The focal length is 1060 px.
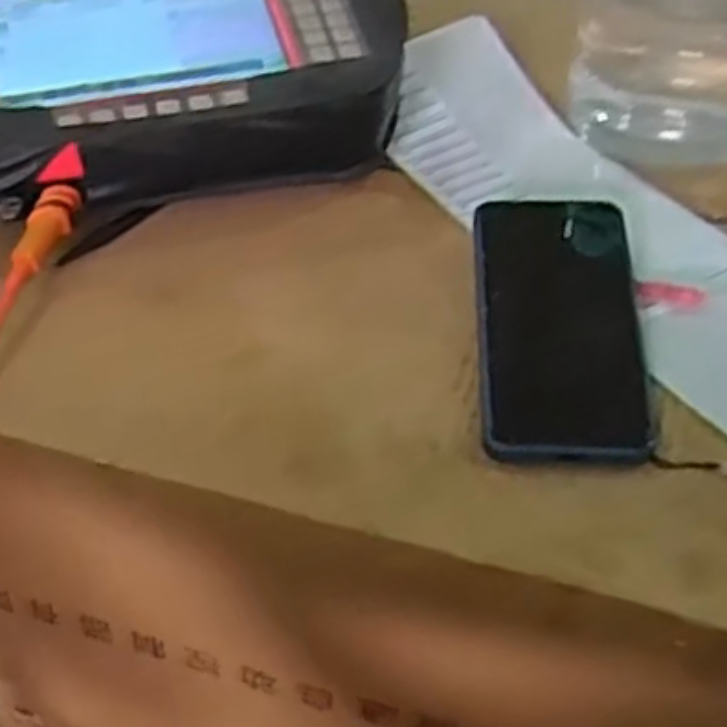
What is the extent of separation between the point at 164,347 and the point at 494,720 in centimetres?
25.6

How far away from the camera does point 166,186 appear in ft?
1.990

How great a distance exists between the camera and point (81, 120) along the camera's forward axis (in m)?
0.571

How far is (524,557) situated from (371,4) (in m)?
0.341

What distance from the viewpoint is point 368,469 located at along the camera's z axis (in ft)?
1.621

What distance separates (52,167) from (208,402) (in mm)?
158

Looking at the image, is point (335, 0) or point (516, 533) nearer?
point (516, 533)

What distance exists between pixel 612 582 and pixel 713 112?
38.2 centimetres

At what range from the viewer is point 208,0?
65.4 cm

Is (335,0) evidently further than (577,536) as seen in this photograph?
Yes

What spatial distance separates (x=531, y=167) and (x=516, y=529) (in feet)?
0.882

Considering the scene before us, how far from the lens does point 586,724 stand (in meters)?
0.517

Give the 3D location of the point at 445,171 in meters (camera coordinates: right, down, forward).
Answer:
(0.046, -0.111, 0.659)

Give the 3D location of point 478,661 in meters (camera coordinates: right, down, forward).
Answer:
(0.055, 0.142, 0.501)

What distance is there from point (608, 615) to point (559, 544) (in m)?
0.036

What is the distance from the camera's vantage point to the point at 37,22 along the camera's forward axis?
25.23 inches

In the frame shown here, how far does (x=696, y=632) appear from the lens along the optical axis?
445 mm

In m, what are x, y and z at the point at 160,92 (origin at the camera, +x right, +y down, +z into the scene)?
(-0.111, -0.145, 0.588)

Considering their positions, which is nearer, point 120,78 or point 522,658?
point 522,658

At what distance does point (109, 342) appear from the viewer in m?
0.551

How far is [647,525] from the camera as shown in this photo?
1.543 ft
